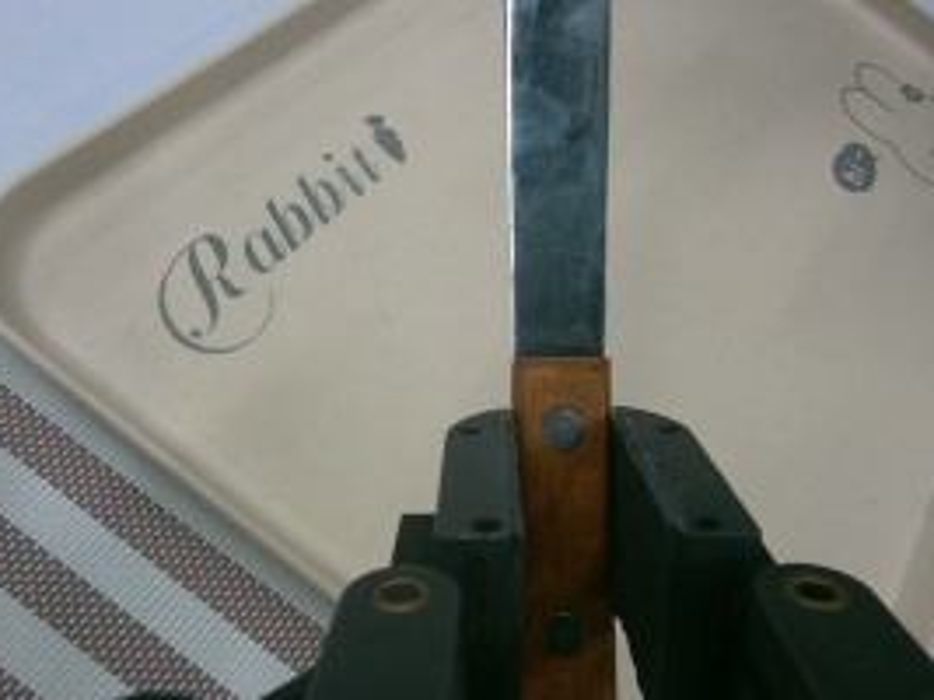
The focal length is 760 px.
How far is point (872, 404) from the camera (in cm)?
25.8
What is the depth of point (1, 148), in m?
0.21
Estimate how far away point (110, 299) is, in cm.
19.6
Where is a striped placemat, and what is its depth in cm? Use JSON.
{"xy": [33, 586], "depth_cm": 16.6}
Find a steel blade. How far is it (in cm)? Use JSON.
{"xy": [557, 71], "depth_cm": 9.5}
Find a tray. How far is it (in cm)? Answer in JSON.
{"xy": [239, 267], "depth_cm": 21.1}
